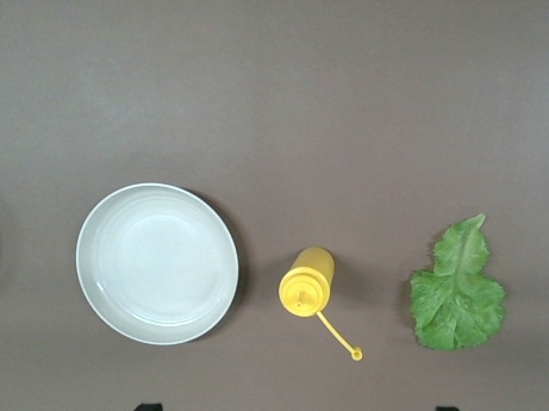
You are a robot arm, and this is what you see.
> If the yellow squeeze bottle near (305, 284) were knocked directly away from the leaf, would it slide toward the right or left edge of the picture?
left
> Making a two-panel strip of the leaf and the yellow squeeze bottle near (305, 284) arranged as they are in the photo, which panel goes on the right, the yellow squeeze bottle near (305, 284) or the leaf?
the leaf
